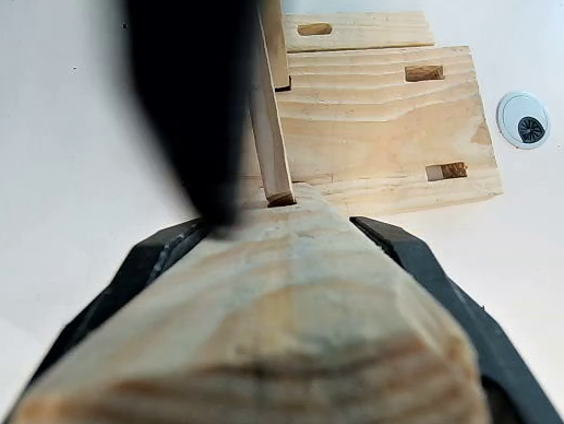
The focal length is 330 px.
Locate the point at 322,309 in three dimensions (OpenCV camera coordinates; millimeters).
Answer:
(7, 18, 61)

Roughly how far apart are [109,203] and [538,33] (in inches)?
16.47

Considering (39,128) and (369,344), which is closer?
(369,344)

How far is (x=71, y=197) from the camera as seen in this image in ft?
0.799

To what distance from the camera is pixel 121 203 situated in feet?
0.813

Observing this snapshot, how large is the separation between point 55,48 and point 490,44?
375 millimetres

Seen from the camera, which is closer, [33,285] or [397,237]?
[397,237]

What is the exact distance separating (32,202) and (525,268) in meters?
0.398

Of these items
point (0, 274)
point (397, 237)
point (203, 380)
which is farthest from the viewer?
point (0, 274)

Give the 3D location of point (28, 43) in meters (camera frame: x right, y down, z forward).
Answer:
(-0.197, -0.131, 0.255)

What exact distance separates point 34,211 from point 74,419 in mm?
248

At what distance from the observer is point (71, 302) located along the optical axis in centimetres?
23.3

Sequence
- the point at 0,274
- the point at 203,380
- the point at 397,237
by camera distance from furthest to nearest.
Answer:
the point at 0,274, the point at 397,237, the point at 203,380

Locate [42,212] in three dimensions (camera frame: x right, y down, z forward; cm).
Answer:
(-17.6, 0.0, 23.9)

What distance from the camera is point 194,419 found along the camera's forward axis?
0.047m

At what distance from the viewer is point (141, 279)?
0.067 m

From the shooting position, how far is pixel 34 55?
25.4cm

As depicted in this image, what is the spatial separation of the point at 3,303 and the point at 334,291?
0.875 ft

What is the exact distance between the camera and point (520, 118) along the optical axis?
0.307 metres

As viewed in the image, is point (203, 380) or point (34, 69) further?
point (34, 69)

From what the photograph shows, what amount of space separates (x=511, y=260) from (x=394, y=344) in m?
0.293

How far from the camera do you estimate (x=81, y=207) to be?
244 millimetres

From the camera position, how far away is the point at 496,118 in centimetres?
30.4
